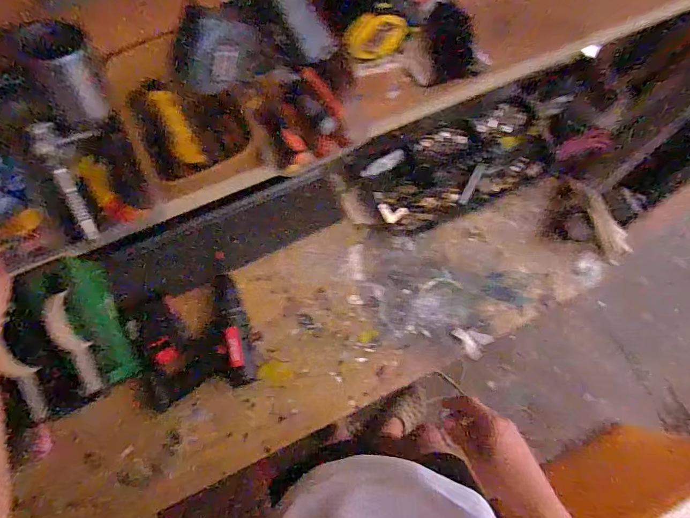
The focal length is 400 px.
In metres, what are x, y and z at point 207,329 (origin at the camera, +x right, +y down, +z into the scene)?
(-0.229, 0.117, 0.672)

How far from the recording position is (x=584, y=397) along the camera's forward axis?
1.419 metres

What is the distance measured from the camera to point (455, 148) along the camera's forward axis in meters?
0.743

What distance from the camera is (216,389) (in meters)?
0.666

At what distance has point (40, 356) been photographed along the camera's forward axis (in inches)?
22.14

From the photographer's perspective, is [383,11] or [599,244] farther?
[599,244]

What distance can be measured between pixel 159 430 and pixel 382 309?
410mm

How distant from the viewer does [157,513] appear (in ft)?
2.032

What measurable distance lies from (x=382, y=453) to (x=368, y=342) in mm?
178

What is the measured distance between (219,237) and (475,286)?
458 mm

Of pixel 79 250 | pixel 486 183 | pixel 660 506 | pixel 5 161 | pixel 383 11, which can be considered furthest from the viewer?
pixel 660 506

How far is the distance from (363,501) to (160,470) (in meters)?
0.358

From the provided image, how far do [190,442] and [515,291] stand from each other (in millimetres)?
608

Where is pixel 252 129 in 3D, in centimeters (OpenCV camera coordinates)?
(-13.2, -18.5, 57.8)

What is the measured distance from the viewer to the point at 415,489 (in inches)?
20.16

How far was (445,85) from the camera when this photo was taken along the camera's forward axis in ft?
2.184

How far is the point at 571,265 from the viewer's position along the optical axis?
2.414 ft

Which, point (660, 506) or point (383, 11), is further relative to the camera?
point (660, 506)

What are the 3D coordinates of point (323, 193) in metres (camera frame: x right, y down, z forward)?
(-0.039, -0.116, 0.723)

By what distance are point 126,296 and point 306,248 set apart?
0.295m

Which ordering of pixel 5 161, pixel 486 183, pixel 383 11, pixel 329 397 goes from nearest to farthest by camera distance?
pixel 383 11 → pixel 5 161 → pixel 329 397 → pixel 486 183

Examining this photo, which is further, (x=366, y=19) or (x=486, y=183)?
(x=486, y=183)

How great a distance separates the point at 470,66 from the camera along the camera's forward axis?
24.28 inches
